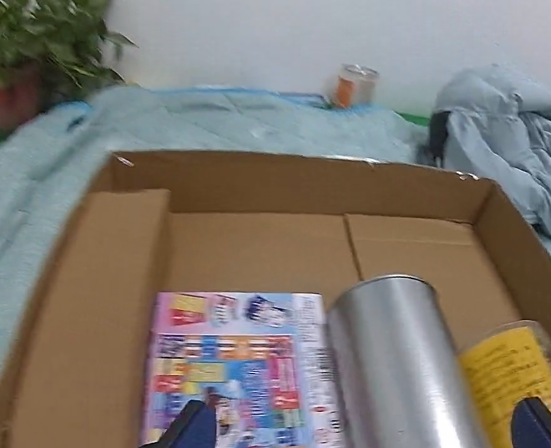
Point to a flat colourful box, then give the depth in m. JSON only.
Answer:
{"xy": [241, 358], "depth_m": 0.244}

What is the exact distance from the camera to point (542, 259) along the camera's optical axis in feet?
1.030

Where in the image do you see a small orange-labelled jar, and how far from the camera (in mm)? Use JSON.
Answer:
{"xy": [354, 84], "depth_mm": 787}

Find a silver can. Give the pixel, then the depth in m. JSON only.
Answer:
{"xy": [405, 396], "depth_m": 0.183}

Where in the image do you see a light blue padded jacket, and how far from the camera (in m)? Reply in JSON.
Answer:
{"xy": [550, 169], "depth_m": 0.456}

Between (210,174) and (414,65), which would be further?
(414,65)

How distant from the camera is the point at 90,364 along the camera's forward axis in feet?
0.663

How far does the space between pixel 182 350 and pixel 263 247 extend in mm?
163

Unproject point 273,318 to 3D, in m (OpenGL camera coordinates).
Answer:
(-0.002, -0.067, -0.273)

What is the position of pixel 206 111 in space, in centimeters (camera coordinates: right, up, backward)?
(-13.7, 21.6, -71.9)

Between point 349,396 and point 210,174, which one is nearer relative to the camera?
point 349,396

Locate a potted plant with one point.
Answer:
(27, 37)

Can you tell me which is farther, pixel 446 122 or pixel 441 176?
pixel 446 122

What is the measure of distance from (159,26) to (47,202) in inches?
19.97

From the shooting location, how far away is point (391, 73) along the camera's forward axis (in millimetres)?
847

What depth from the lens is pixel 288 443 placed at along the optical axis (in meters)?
0.200

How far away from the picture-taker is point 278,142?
2.063 ft

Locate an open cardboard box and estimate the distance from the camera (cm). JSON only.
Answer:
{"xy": [46, 333], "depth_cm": 21.5}

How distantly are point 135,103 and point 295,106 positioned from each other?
1.053ft

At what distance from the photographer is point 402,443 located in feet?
0.545

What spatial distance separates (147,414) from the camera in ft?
0.681

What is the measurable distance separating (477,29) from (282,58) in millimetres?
473

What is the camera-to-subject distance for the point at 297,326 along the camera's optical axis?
0.269 m
